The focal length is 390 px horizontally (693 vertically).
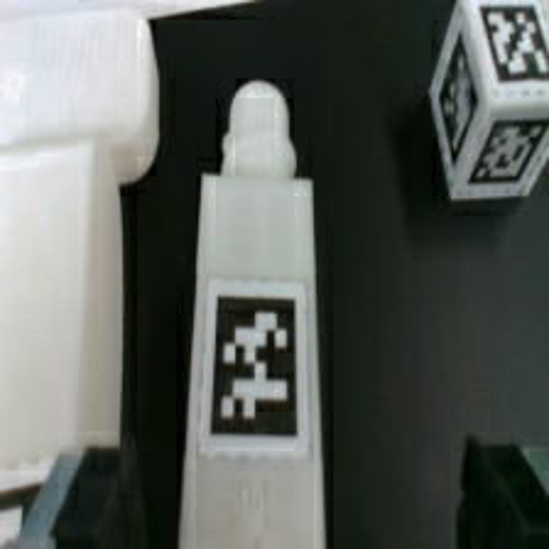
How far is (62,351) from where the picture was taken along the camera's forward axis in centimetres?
9.1

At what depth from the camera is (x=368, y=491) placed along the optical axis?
11.5 cm

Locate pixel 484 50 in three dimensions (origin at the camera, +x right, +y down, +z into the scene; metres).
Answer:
(0.066, -0.040, 0.125)

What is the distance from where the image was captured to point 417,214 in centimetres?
14.3

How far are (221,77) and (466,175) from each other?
0.313 feet

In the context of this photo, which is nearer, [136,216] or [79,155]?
[79,155]

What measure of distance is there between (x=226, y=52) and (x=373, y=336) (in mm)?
89

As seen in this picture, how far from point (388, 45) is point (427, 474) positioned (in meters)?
0.101

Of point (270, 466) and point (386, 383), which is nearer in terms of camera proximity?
point (270, 466)

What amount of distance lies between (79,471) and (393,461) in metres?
0.086

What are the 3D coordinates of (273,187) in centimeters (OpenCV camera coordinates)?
(-0.1, -1.3, 10.5)

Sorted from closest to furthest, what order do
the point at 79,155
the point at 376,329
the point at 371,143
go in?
the point at 79,155, the point at 376,329, the point at 371,143

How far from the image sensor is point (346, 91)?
0.158 m

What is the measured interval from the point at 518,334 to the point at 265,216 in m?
0.091

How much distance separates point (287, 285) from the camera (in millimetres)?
97

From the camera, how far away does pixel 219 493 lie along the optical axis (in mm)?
82

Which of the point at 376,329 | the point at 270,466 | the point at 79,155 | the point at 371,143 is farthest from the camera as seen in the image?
the point at 371,143

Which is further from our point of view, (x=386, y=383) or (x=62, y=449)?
(x=386, y=383)

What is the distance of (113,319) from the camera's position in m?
0.110

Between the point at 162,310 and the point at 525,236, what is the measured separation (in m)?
0.130

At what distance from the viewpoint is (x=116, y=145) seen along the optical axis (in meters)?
0.122

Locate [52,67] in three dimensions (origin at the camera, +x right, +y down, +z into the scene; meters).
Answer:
(-0.074, -0.037, 0.127)

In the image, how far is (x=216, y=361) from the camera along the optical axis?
0.091m
